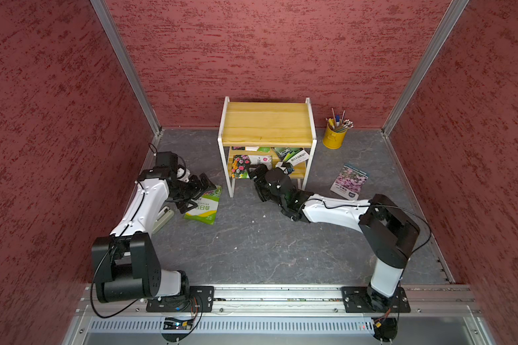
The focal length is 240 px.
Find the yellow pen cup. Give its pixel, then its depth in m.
(334, 136), 1.088 m
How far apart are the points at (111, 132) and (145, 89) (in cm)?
28.9
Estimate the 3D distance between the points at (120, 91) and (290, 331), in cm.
104.1
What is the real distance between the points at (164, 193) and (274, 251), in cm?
46.1
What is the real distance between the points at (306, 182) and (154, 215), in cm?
52.8
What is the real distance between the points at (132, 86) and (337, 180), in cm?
97.2
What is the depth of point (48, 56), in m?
0.631
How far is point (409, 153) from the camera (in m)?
1.103
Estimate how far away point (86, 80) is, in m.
0.772
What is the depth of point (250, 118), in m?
0.800
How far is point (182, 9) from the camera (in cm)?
83.1
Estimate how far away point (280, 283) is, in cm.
79.0
